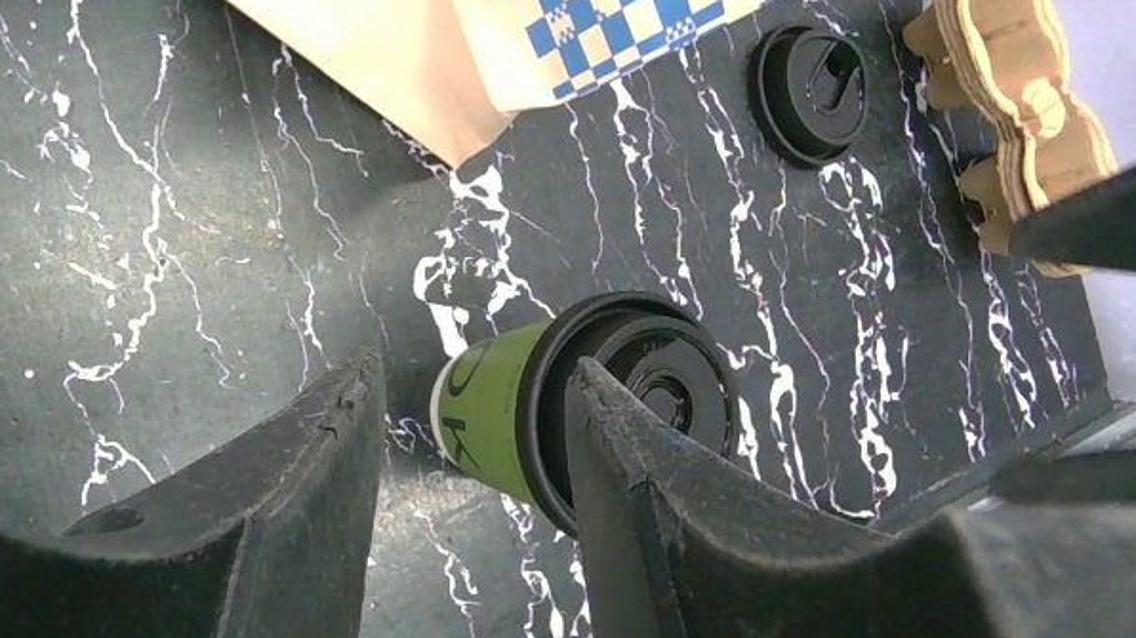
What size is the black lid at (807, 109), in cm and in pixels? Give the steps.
Real size ~ 8.0 cm
Edge pixels: (804, 27), (810, 164)
Size in pixels = sqrt((810 - 804)**2 + (164 - 27)**2) = 137 px
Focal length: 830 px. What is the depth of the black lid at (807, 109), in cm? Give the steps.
Distance = focal length * real size / size in pixels = 830 * 8.0 / 137 = 48.5 cm
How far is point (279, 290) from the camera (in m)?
0.340
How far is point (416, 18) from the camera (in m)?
0.328
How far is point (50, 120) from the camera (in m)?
0.307
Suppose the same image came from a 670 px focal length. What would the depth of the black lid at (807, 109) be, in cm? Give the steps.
Distance = focal length * real size / size in pixels = 670 * 8.0 / 137 = 39.1 cm
